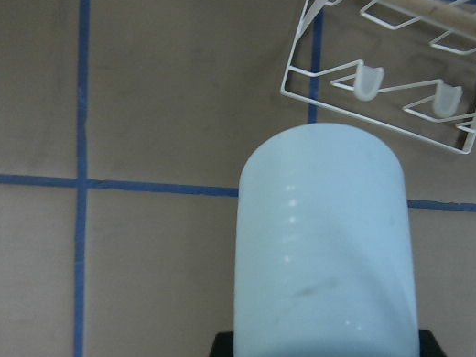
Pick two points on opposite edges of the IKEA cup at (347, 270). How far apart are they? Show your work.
Real size ≈ 6.3 cm
Opposite edges: (234, 270), (413, 270)
Apparent size = 413 - 234 = 179 px
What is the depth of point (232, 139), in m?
0.463
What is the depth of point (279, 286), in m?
0.130
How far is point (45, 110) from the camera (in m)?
0.431
